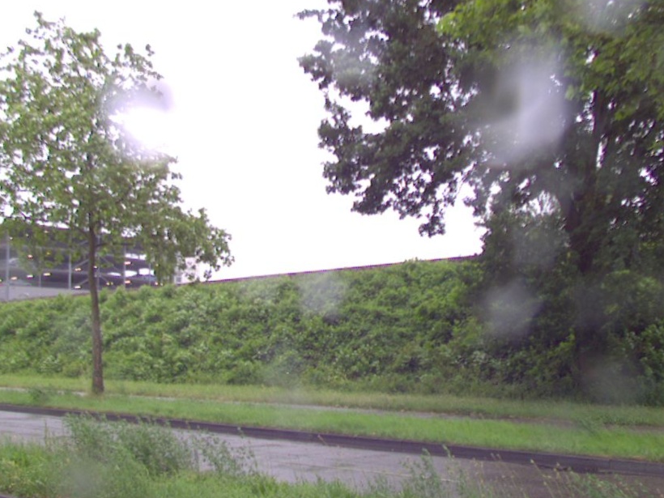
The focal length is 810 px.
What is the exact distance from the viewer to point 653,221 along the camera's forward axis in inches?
816

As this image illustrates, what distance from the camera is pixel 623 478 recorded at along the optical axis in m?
11.3

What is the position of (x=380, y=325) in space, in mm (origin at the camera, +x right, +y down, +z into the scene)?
(2033, 3179, 33929)

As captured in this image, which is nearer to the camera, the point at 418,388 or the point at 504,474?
the point at 504,474

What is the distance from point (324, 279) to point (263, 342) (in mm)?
5417

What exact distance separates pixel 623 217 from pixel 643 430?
673 cm

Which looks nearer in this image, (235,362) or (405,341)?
(405,341)

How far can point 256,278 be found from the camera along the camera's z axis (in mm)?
45087

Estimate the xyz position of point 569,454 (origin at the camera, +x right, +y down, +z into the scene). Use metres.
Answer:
(3.56, 3.01, 12.07)

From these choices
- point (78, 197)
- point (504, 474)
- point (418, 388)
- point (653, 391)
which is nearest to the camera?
point (504, 474)

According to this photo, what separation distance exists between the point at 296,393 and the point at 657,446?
721 inches

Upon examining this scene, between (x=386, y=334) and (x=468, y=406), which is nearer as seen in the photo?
(x=468, y=406)

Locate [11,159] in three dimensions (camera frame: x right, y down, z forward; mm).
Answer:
(-9471, -2552, 23799)

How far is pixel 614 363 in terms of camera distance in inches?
967

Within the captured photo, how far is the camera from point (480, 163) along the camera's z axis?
20421 millimetres

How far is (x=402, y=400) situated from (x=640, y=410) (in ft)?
23.5

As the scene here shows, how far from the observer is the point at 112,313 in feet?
161

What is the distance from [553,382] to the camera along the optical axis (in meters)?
26.2

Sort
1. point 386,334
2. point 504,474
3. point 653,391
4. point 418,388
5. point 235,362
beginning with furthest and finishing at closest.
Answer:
point 235,362 > point 386,334 > point 418,388 > point 653,391 > point 504,474

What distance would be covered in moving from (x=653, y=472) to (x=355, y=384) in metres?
20.6

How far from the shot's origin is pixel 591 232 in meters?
21.3

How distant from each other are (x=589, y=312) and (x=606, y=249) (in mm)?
1893

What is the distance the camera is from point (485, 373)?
28.0 metres
